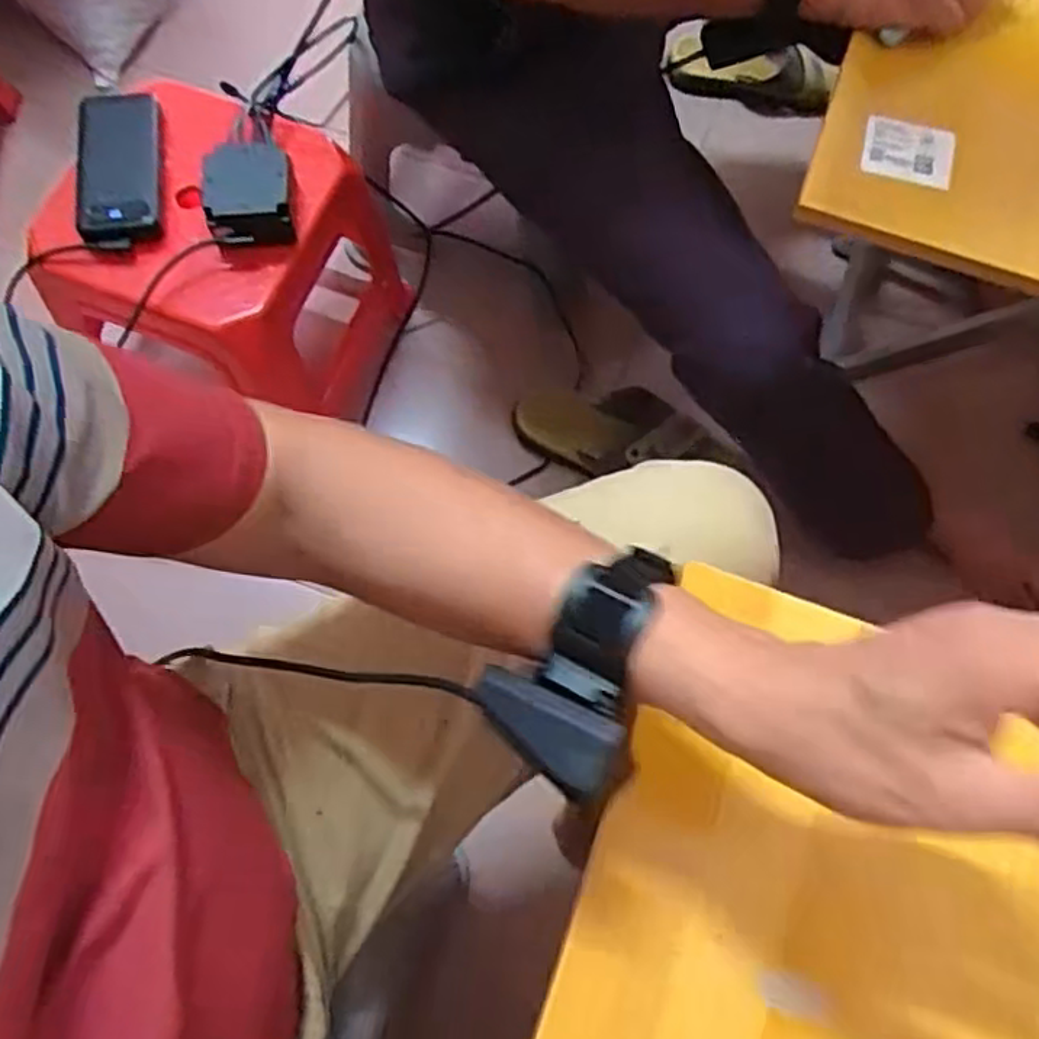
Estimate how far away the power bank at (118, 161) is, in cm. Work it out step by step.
Edges: (116, 94), (116, 250)
True size: about 14.3 cm
Apparent size = 250 - 94 = 156 px
Focal length: about 870 px
Depth = focal length * true size / apparent size = 870 * 14.3 / 156 = 79.8 cm
